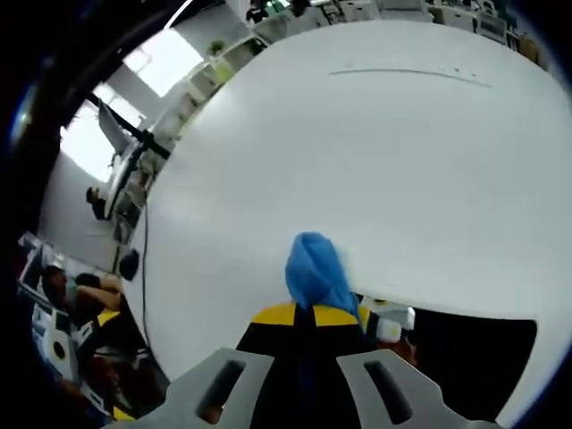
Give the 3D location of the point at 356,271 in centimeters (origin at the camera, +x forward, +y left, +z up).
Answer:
(13.4, -4.6, -4.0)

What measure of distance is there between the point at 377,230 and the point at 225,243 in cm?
15.9

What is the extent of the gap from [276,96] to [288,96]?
3.3 centimetres

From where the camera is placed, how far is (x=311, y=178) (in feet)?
0.610

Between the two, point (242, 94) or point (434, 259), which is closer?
point (434, 259)

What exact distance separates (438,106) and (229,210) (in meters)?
0.295

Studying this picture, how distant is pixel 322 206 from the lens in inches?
6.61

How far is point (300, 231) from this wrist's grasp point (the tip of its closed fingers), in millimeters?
60

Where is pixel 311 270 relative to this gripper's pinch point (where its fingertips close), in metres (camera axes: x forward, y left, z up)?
(-0.016, 0.002, 0.024)

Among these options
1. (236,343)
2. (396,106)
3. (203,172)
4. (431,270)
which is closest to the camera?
(431,270)

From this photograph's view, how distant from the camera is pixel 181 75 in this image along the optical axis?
2931 mm

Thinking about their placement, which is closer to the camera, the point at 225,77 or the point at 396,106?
the point at 396,106

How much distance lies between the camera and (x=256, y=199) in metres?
0.208

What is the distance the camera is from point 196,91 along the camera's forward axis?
10.336 feet

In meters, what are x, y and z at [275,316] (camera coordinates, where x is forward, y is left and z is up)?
(0.086, 0.010, -0.050)

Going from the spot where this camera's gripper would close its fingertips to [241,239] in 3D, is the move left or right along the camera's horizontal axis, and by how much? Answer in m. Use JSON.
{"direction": "left", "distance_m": 0.069}

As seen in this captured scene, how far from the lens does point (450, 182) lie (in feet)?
0.397

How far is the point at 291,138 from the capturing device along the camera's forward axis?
0.225 m

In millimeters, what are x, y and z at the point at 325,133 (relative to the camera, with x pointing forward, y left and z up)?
(203, -35, 100)

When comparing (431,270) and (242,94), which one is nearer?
(431,270)

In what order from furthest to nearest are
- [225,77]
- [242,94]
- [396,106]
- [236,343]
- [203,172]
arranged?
[225,77]
[242,94]
[203,172]
[396,106]
[236,343]

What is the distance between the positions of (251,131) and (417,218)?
0.872ft

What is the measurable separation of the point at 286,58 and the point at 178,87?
4.633 metres

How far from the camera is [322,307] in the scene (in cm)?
9.7

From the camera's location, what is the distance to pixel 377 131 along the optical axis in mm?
173

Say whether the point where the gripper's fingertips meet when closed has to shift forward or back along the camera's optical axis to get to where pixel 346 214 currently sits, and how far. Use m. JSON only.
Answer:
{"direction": "forward", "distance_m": 0.028}

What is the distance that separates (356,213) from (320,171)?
6.0 cm
